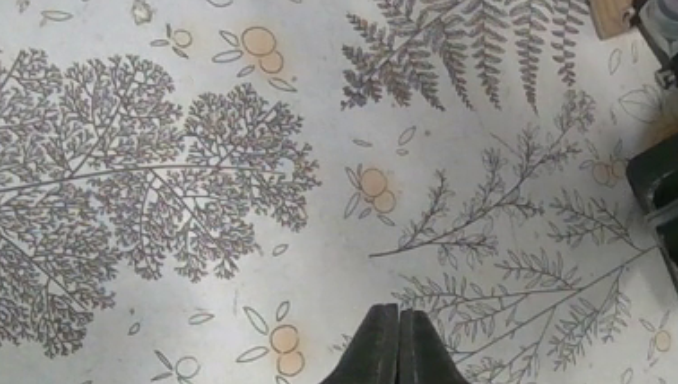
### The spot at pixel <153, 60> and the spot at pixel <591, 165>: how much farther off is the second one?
Roughly 6.7cm farther from the camera.

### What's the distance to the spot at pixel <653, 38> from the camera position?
I'd estimate 17.1cm.

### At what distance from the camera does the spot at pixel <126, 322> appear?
The spot at pixel <126, 322> sits about 22.9cm away.

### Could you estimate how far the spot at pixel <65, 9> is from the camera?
Roughly 23.2cm from the viewpoint.

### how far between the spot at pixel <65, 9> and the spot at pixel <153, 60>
It's about 2.7cm.

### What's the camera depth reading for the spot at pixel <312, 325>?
25.2cm or so.

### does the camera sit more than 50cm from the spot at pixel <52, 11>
no

